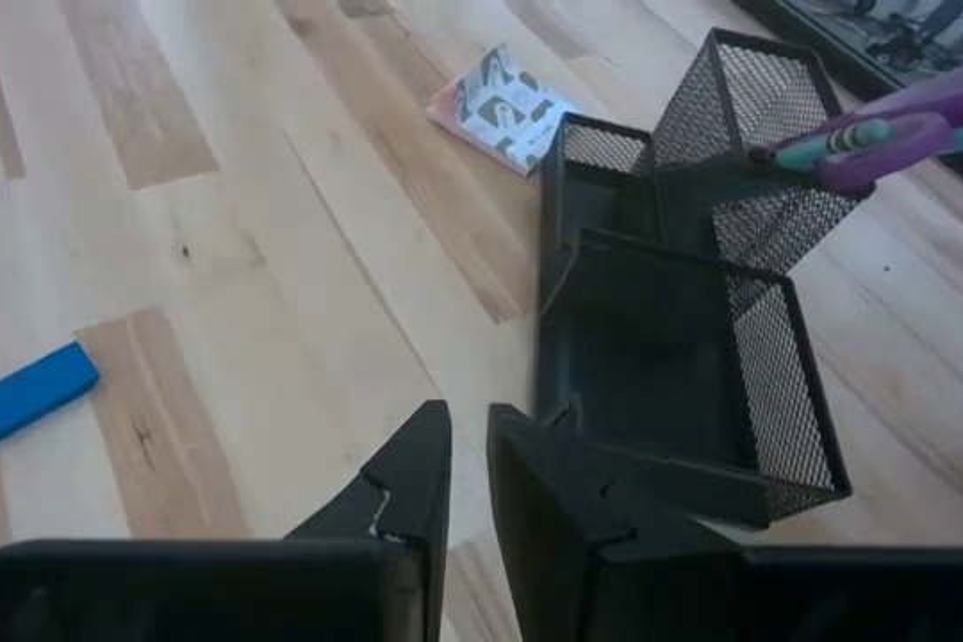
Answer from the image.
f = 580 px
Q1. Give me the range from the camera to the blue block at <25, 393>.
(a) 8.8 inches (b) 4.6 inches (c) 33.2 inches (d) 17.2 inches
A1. a

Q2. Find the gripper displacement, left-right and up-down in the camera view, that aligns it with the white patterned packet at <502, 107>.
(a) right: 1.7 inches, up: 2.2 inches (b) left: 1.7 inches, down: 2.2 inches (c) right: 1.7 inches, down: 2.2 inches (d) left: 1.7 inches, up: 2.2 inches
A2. a

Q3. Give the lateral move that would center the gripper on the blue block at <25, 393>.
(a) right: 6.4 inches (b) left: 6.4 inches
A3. b

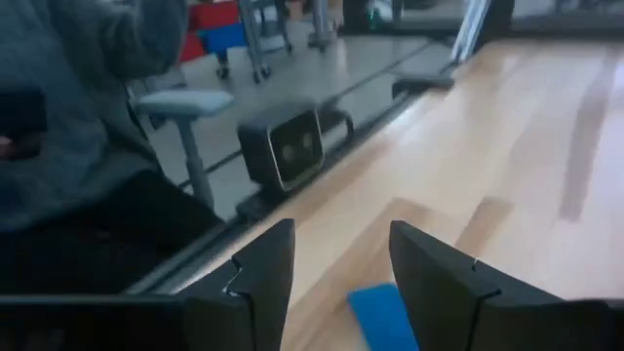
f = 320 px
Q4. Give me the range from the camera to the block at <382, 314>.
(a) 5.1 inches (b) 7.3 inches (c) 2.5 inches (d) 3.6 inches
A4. a

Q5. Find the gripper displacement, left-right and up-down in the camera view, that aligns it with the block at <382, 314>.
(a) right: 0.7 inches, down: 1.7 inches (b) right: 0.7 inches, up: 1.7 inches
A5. a

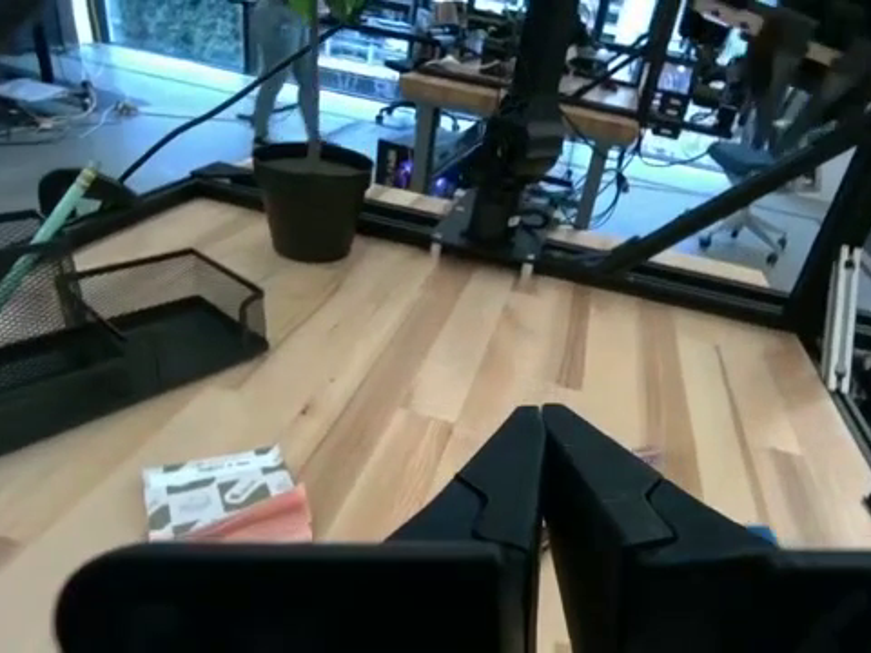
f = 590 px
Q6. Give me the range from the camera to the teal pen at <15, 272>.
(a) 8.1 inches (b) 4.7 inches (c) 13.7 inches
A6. c

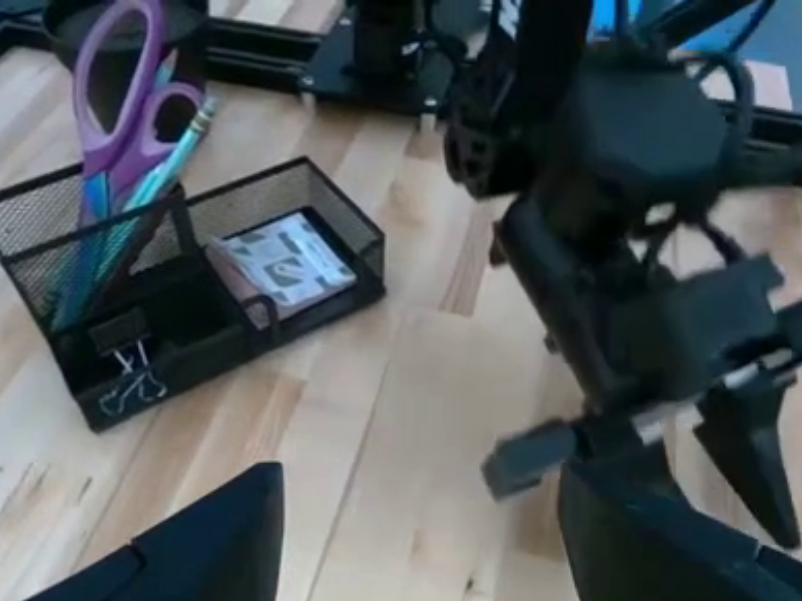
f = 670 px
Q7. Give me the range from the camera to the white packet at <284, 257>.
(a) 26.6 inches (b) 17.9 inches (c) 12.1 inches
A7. b

